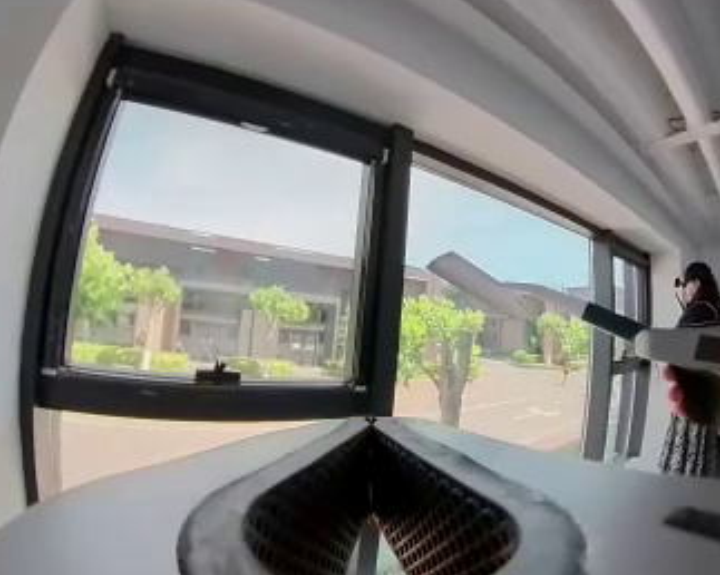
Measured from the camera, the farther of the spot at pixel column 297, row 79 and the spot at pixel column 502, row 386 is the spot at pixel column 502, row 386.
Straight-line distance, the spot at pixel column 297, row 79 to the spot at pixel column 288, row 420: 0.981 meters.
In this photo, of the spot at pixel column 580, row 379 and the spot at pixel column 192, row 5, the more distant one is the spot at pixel column 580, row 379.
